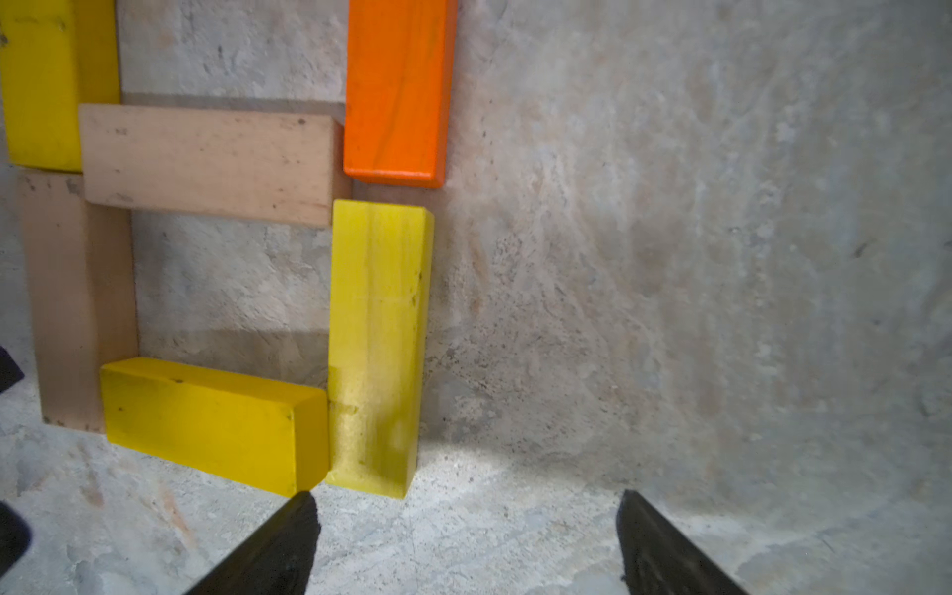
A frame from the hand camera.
### Tell me which way, left or right, the TCP should go for the bottom yellow block near (211, 423).
left

### Range to the bottom yellow block near (211, 423)? In meters, please. No need to be exact.
0.11

